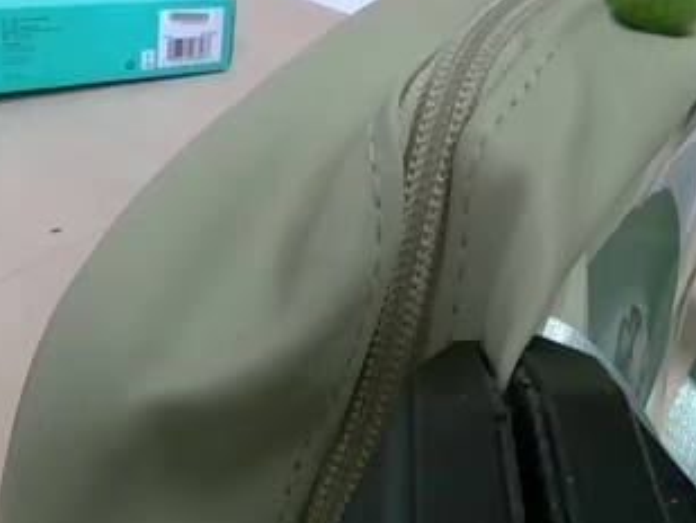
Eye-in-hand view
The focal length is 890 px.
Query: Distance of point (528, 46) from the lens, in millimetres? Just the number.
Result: 123
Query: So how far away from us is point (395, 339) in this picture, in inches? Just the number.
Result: 3.9
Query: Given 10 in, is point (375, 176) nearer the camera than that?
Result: yes
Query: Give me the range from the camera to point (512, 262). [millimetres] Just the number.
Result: 95
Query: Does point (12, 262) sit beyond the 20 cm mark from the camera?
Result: yes
